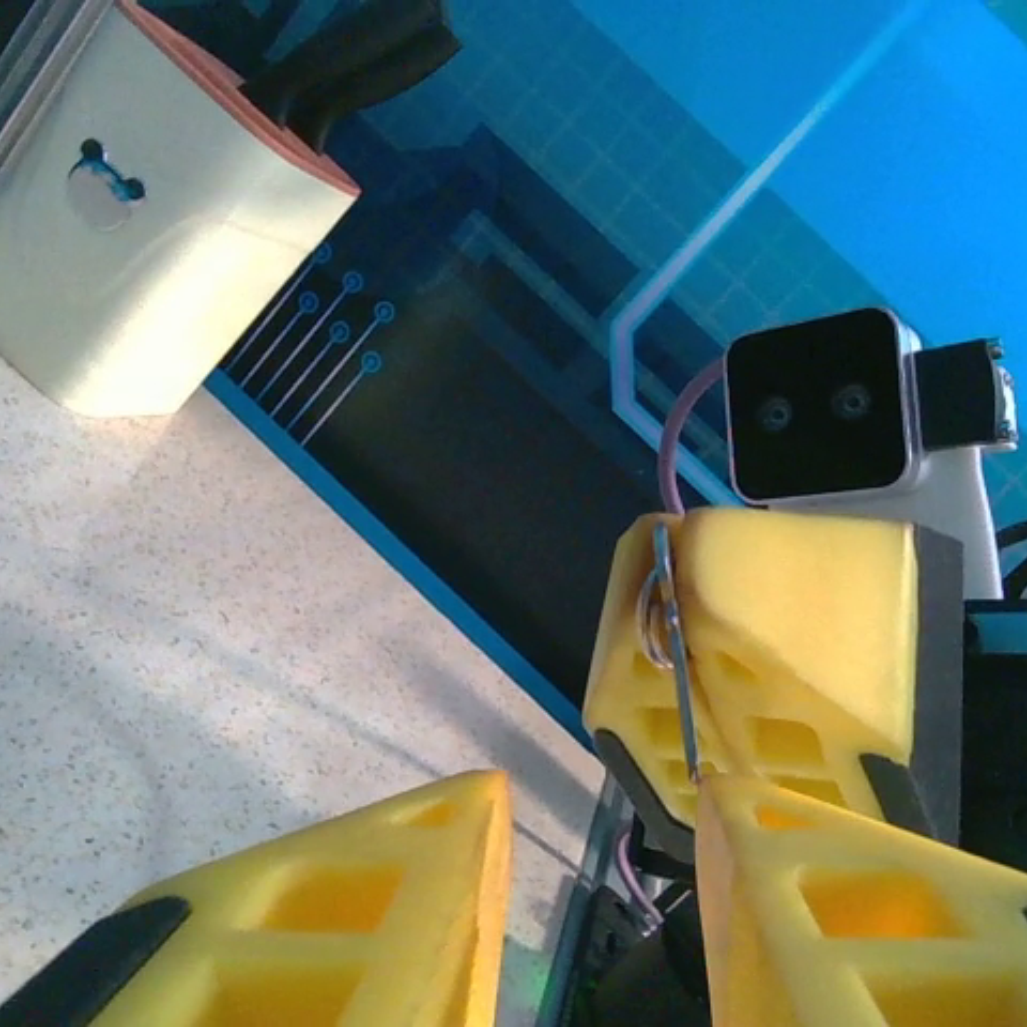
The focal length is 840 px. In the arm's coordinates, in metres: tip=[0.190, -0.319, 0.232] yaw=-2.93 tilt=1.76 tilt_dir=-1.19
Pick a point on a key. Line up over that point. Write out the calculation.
Key: pixel (670, 642)
Where the gripper would land: below the picture
Gap right in the picture: about -0.003 m
Gap up in the picture: about 0.017 m
Picture right, in the arm's axes = (cos(yaw), sin(yaw)) = (cos(-2.93), sin(-2.93)) = (-0.978, -0.210)
Picture up, in the arm's axes = (-sin(yaw), cos(yaw)) = (0.210, -0.978)
Move = gap right * picture right + gap up * picture up = -0.003 * (-0.978, -0.210) + 0.017 * (0.210, -0.978) = (0.007, -0.016) m
New position = tip + move = (0.190, -0.319) + (0.007, -0.016) = (0.197, -0.335) m
Length of the move = sqrt(0.007^2 + (-0.016)^2) = 0.017 m
Lined up to begin with (within 0.02 m)? 0.017 < 0.02, so yes
